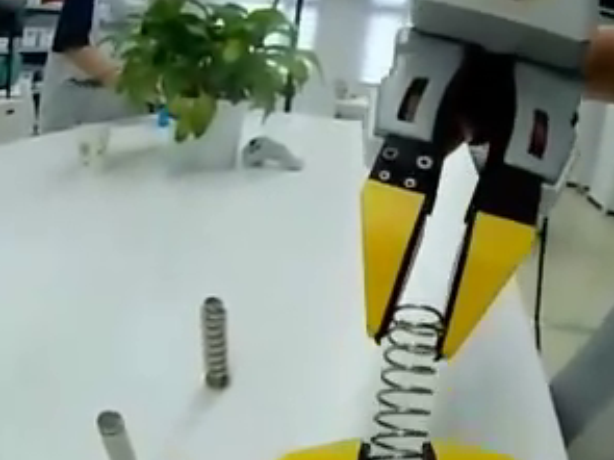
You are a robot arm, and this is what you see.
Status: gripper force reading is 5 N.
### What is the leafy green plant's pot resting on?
The plant's pot is resting on the white table.

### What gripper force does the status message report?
The status message reports a gripper force of 5 N.

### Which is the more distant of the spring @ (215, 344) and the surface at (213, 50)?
the surface at (213, 50)

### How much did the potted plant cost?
The photo can't show what the potted plant cost, so I can't tell.

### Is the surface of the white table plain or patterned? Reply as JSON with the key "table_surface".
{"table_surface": "plain"}

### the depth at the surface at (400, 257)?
5.0 inches

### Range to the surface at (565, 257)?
107.7 inches

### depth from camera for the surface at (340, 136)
55.1 inches

